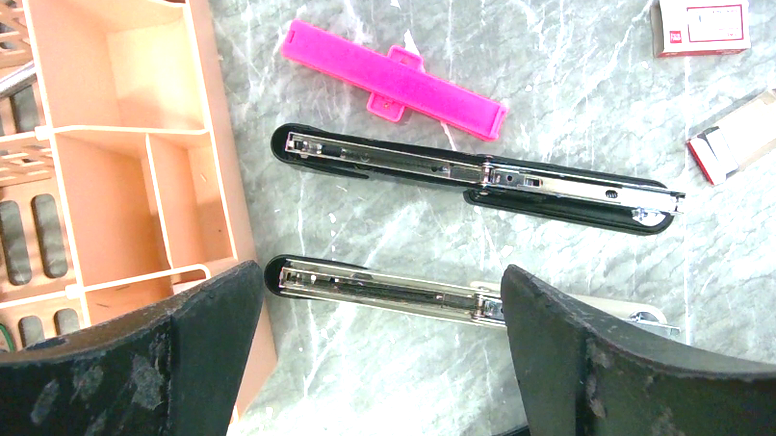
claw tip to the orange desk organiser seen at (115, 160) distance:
20cm.
